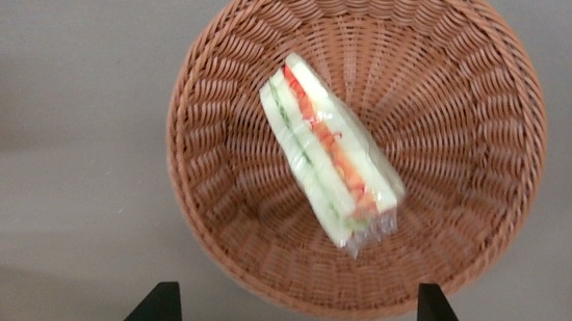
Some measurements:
From the camera's own point of view, is the basket at [453, 113] toward its left or right?
(A) right
(B) left
A
If I flick the basket at [453, 113] sideways toward whichever left-or-right border of the image is closest, does it go right or left?
(A) right
(B) left
A
